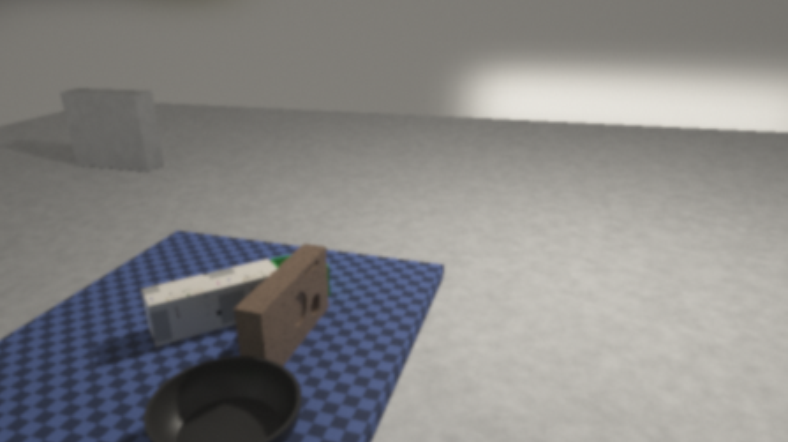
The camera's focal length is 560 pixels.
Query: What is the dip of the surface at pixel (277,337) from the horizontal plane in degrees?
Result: 90°
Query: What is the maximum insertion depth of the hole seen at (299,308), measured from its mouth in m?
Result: 0.005 meters
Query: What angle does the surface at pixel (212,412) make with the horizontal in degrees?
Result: 1°
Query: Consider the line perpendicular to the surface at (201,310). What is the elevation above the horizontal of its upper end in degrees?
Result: 0°
